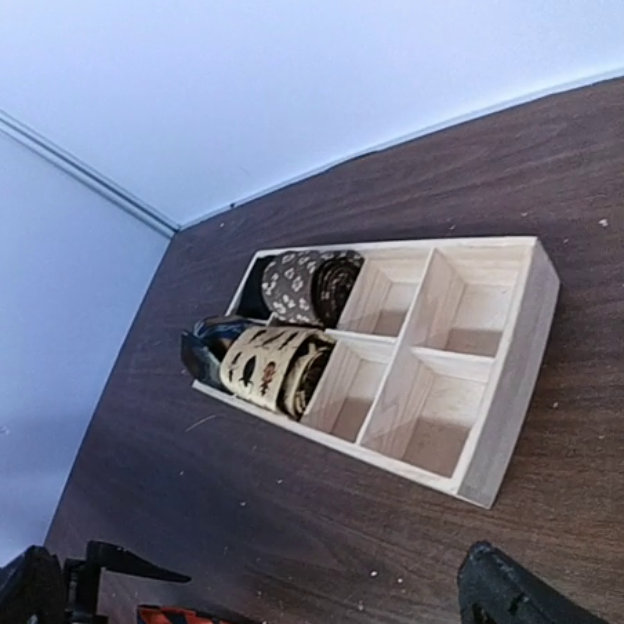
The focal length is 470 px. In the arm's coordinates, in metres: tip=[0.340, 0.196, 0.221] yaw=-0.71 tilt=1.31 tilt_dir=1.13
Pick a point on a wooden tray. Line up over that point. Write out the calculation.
Wooden tray: pixel (424, 392)
Spot straight below the gripper: (529, 611)
Gap right in the image: about -0.027 m
Gap up in the image: about 0.164 m
Image right, in the arm's axes = (cos(yaw), sin(yaw)) = (cos(-0.71), sin(-0.71)) = (0.758, -0.652)
Image up, in the arm's axes = (-sin(yaw), cos(yaw)) = (0.652, 0.758)
Move = gap right * image right + gap up * image up = -0.027 * (0.758, -0.652) + 0.164 * (0.652, 0.758) = (0.086, 0.142) m
Goal = tip + move = (0.340, 0.196) + (0.086, 0.142) = (0.426, 0.338) m
Distance to move = sqrt(0.086^2 + 0.142^2) = 0.166 m
Lined up to begin with (within 0.02 m)? 0.166 >= 0.02, so no
